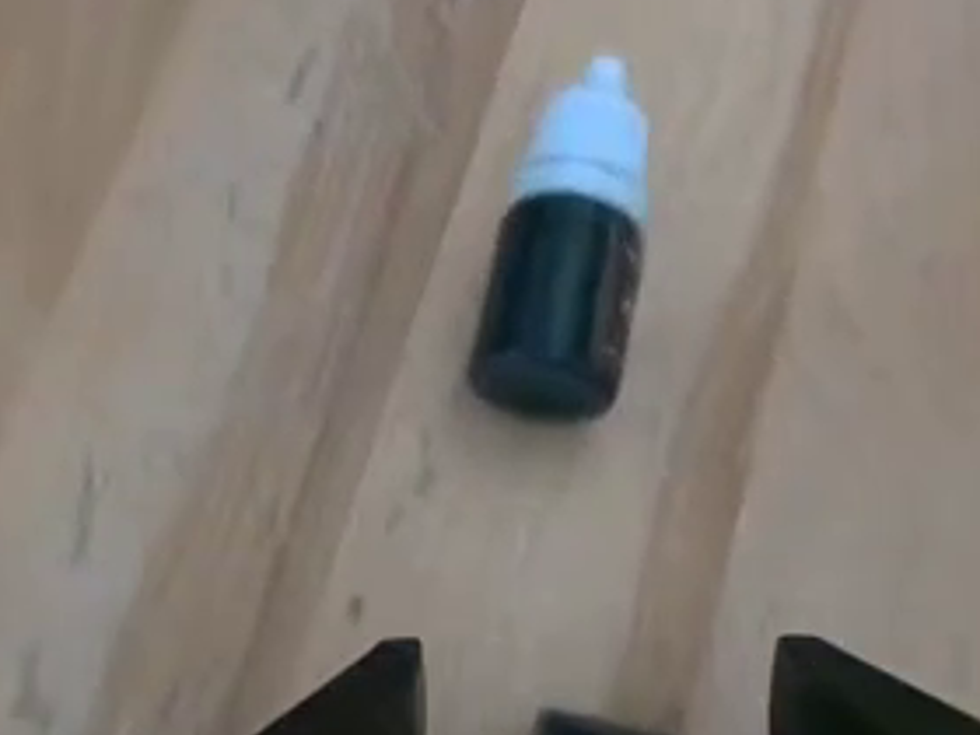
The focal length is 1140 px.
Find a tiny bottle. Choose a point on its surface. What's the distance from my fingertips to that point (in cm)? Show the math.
Where the fingertips would meet: pixel (595, 682), depth ≈ 10.9 cm
Tiny bottle: pixel (568, 239), depth ≈ 14.0 cm
Ahead = object depth − fingertip depth = 14.0 − 10.9 = 3.1 cm
Right of the fingertips ≈ 0.0 cm
Down from the fingertips ≈ -4.9 cm
Straight-line distance = √(ahead² + right² + down²) = √(3.1² + 0.0² + (-4.9)²) = 5.8 cm
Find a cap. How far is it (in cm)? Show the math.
Position in the image: (586, 162)
Edges: (540, 122), (647, 143)
Apparent size = √((647 − 540)² + (143 − 122)²) = 109 px
Real size ≈ 1.4 cm
Depth = focal length × real size ÷ apparent size = 1140 × 1.4 ÷ 109 = 14.6 cm
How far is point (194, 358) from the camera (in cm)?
14.9
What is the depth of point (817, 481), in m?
0.146
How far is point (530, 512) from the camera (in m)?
0.144
